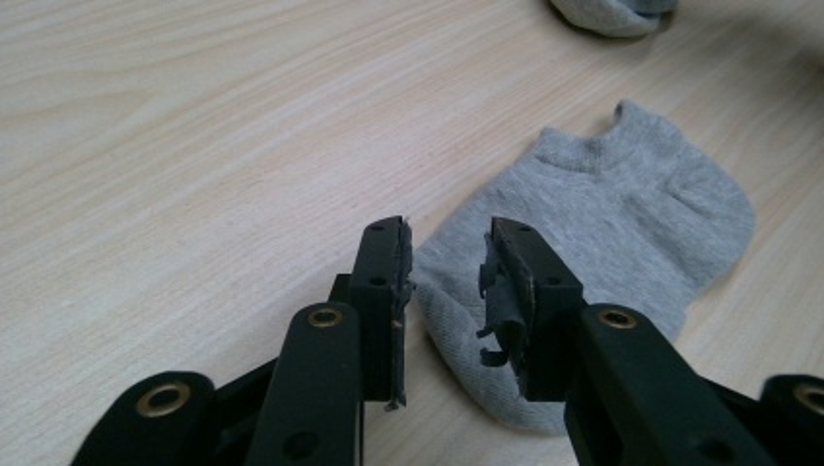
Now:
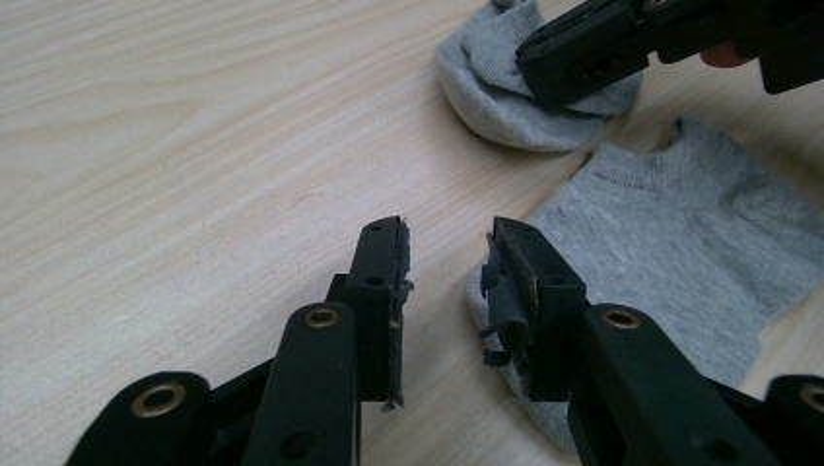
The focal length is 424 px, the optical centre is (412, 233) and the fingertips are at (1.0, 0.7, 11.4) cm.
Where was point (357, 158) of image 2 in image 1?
[306, 145]
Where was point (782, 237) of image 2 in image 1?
[711, 216]
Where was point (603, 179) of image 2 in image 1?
[545, 163]
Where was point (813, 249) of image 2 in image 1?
[739, 226]
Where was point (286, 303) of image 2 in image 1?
[232, 286]
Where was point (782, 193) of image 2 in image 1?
[714, 174]
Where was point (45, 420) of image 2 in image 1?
out of view
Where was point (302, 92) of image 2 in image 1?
[254, 81]
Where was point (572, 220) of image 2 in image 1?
[511, 201]
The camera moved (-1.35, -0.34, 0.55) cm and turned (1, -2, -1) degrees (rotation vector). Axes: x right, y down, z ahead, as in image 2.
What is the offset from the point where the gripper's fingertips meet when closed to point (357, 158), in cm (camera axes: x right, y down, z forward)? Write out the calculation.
Same point in image 1: (306, 145)
Lens distortion: small
With the camera's turn undone = (306, 145) rotated by (-1, 2, 1) degrees = (323, 152)
Parallax in x = 323 - 357 = -34 px
Pixels from centre = 323 - 412 = -89 px
Depth = (focal length * move right - pixels from centre * move ahead) / parallax = (424 * (-1.35) - (-89) * 0.55) / (-34) = (-572.4 - (-48.95)) / (-34) = -523.45 / (-34) = 15.4 cm
Right of the camera = (x - centre x) * depth / focal length = (357 - 412) * 15.4 / 424 = -2.0 cm
Down from the camera = (y - centre y) * depth / focal length = (158 - 233) * 15.4 / 424 = -2.7 cm
Offset = (right, down, depth) - fingertips = (-2.0, -2.7, 15.4) - (1.0, 0.7, 11.4) = (-3.0, -3.4, 4.0) cm
If I closed now, would that point be between the fingertips? no
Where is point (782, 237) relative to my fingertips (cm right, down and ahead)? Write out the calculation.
Same point in image 1: (711, 216)
Lens distortion: small
With the camera's turn undone = (711, 216) rotated by (-1, 2, 1) degrees = (734, 229)
Parallax in x = 734 - 782 = -48 px
Pixels from centre = 734 - 412 = 322 px
Depth = (focal length * move right - pixels from centre * move ahead) / parallax = (424 * (-1.35) - 322 * 0.55) / (-48) = (-572.4 - 177.1) / (-48) = -749.5 / (-48) = 15.6 cm
Right of the camera: about 13.8 cm
Down from the camera: about 0.2 cm
Offset = (right, down, depth) - fingertips = (13.8, 0.2, 15.6) - (1.0, 0.7, 11.4) = (12.8, -0.5, 4.2) cm
If I closed now, would that point be between the fingertips? no
